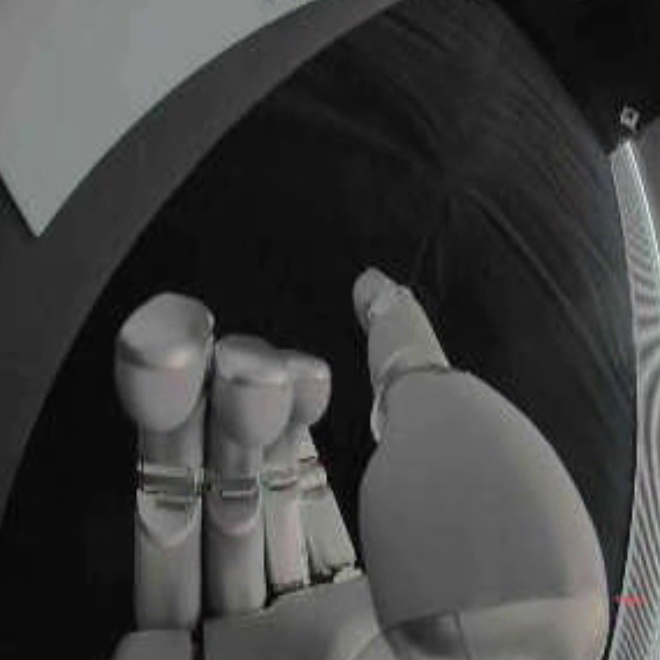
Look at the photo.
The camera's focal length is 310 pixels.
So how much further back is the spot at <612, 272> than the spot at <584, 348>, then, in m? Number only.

0.38

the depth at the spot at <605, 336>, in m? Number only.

1.17

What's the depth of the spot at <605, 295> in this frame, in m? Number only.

1.29

